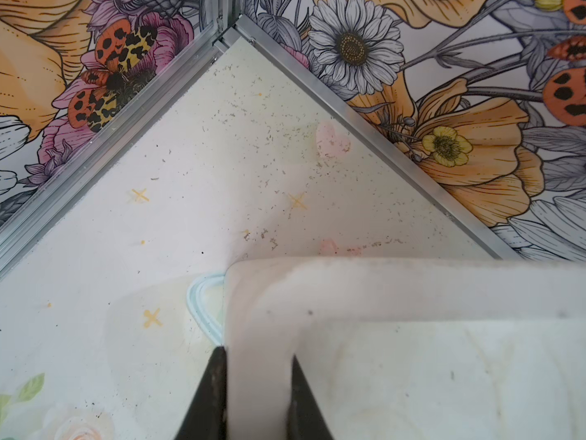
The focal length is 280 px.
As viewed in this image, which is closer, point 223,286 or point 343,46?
point 223,286

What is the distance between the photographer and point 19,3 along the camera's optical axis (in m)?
0.18

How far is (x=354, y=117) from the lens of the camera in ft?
1.33

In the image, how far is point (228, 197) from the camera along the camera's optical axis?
342mm

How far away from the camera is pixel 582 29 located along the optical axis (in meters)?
0.23

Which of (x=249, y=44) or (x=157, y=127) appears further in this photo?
(x=249, y=44)

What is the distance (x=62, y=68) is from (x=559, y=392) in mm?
414

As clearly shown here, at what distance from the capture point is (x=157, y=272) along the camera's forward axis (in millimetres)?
310

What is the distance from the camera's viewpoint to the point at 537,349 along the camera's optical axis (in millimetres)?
138

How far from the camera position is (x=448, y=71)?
0.30 m

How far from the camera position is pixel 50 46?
218mm

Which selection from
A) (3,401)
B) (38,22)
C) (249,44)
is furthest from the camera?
(249,44)

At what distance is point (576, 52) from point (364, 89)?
0.632 ft

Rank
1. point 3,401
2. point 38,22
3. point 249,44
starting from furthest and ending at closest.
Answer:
point 249,44, point 3,401, point 38,22

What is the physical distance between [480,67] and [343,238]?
212 mm

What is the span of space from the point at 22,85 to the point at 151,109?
0.14 m

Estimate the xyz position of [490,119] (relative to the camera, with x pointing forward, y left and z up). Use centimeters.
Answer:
(31.4, -20.3, 9.9)

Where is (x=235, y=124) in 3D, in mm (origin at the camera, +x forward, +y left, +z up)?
(362, 79, 122)

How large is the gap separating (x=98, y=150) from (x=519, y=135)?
0.47 m

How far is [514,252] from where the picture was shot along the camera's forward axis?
42.1cm

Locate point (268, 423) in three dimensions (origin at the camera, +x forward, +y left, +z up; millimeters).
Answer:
(79, 7, -52)

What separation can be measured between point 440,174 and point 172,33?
1.307 feet

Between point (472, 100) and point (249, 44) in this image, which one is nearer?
point (472, 100)
